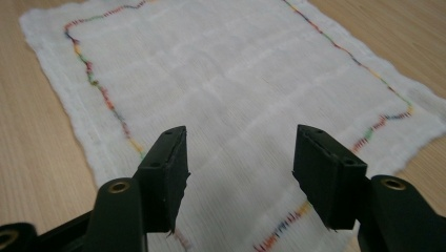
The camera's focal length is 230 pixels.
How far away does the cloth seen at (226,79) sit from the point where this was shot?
7.4 inches from the camera.
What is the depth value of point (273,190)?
It's 5.6 inches away.
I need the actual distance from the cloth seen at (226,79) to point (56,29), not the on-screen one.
Best guess: 5.9 inches.
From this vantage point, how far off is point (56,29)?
That's 7.6 inches.
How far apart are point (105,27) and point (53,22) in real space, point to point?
Somewhere around 1.7 inches.
